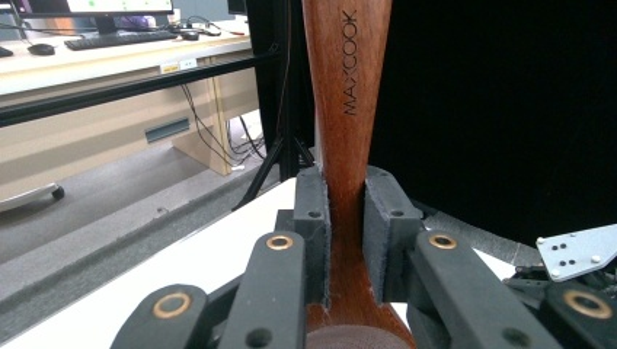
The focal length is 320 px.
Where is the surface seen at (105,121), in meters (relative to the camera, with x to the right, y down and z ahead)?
(-0.832, -0.219, 1.284)

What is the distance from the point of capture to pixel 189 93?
1505 millimetres

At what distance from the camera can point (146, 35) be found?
4.846ft

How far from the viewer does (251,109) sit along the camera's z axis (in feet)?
5.965

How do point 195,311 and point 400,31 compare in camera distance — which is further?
point 400,31

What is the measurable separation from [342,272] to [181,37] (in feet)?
5.596

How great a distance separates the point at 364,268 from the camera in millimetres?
102

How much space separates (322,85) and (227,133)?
176.4 cm

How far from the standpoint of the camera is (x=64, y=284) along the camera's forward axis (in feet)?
4.017

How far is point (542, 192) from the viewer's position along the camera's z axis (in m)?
0.953

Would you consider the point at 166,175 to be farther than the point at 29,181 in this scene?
Yes

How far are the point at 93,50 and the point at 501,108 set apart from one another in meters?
1.525

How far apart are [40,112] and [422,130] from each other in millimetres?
1144

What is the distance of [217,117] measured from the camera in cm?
167.2

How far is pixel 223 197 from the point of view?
169.7 cm

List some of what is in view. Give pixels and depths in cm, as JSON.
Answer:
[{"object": "handle", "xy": [347, 80], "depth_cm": 7.9}]

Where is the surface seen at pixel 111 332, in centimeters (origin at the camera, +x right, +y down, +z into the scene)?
(-25.4, 20.3, 40.4)

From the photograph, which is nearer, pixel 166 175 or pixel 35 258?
pixel 35 258
